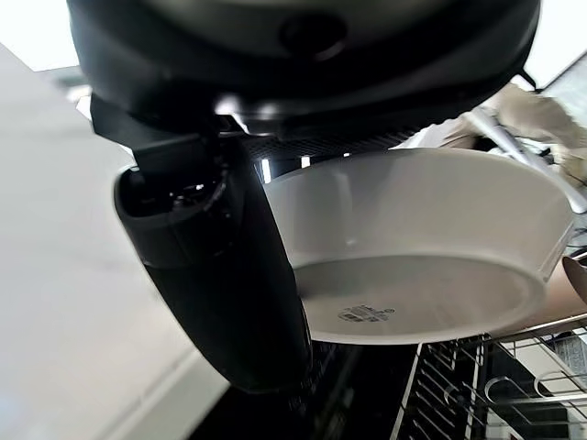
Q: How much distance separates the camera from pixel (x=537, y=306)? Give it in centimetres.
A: about 11.7 cm
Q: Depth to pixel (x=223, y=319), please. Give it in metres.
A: about 0.070 m
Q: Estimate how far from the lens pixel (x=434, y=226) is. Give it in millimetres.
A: about 90 mm
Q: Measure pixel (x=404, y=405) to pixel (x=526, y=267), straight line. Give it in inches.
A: about 13.1 in
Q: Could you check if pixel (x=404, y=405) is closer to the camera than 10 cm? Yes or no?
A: no
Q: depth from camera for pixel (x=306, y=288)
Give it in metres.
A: about 0.111 m
